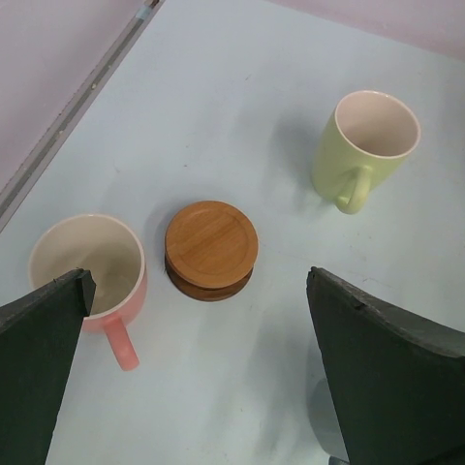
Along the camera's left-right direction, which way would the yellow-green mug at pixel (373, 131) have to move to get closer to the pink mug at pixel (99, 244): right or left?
left
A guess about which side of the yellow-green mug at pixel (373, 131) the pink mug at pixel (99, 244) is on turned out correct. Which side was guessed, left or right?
left
